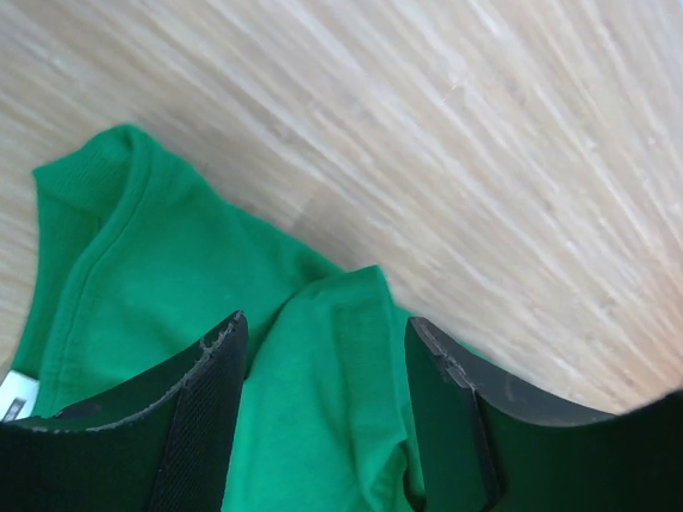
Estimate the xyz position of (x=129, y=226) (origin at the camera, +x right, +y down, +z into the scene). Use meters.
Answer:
(-0.070, -0.010, 0.154)

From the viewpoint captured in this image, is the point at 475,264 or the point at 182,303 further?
the point at 475,264

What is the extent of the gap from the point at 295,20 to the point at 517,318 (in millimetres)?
202

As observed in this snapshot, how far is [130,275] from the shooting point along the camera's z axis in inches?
6.38

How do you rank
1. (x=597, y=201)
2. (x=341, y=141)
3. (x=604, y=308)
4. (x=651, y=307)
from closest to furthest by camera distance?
(x=341, y=141)
(x=597, y=201)
(x=604, y=308)
(x=651, y=307)

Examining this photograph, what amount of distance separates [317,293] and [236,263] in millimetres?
39

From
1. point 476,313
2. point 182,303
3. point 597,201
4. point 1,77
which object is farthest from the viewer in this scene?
point 597,201

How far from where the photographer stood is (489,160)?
9.33 inches

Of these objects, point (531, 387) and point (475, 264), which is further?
point (475, 264)

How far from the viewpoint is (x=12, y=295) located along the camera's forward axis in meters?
0.154

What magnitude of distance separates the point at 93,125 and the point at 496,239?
0.196m

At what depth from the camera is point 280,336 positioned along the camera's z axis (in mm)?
193

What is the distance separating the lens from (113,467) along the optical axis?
0.184 ft

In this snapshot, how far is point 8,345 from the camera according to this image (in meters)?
0.156

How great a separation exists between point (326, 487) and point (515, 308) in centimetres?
14.6

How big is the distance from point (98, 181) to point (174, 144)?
0.030m

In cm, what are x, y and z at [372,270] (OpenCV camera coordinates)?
(1.4, 0.7, 20.5)

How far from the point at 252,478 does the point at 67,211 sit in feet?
0.435

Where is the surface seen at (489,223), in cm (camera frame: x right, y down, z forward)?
(7.8, -1.7, 24.7)

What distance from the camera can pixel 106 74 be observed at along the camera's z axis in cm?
15.2

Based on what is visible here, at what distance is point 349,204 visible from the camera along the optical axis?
20.5 centimetres

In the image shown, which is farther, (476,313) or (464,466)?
(476,313)

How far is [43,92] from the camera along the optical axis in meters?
0.145
